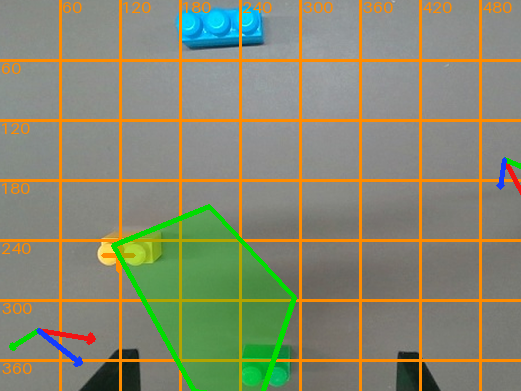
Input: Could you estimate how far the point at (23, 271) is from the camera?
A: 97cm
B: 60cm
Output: B: 60cm
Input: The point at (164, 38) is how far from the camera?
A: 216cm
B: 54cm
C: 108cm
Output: B: 54cm
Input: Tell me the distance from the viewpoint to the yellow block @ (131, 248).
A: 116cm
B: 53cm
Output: B: 53cm
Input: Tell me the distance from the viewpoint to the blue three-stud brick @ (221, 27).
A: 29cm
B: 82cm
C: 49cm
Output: C: 49cm
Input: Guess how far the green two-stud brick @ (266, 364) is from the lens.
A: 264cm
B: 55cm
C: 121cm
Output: B: 55cm
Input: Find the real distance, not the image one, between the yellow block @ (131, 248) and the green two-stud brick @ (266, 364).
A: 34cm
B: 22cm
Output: B: 22cm
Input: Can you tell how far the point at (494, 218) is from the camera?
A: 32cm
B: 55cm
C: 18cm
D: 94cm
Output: B: 55cm
